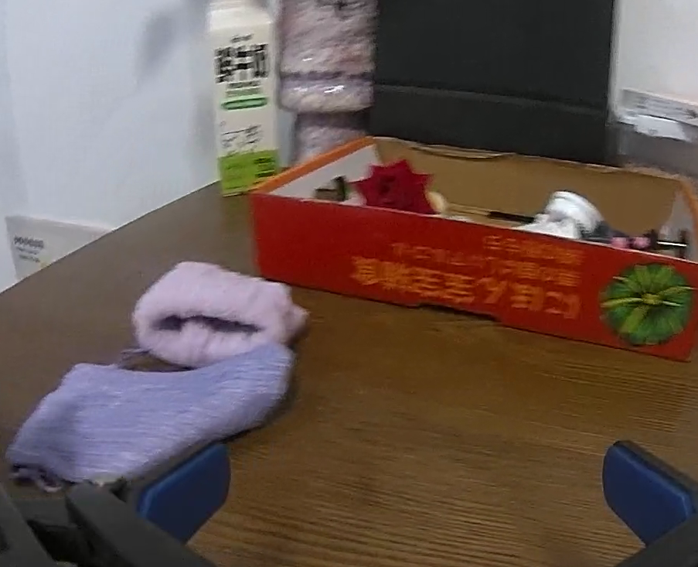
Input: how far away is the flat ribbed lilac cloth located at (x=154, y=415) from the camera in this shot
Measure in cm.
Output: 28.1 centimetres, roughly.
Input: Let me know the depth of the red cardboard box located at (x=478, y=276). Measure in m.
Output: I'd estimate 0.367 metres.
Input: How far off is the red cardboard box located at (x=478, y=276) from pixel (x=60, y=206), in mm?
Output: It's about 1018 millimetres.
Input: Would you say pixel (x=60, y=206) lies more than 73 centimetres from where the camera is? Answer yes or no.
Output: yes
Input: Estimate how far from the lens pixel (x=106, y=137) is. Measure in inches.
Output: It's roughly 37.8 inches from the lens.
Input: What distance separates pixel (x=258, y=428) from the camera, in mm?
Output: 289 millimetres or so.
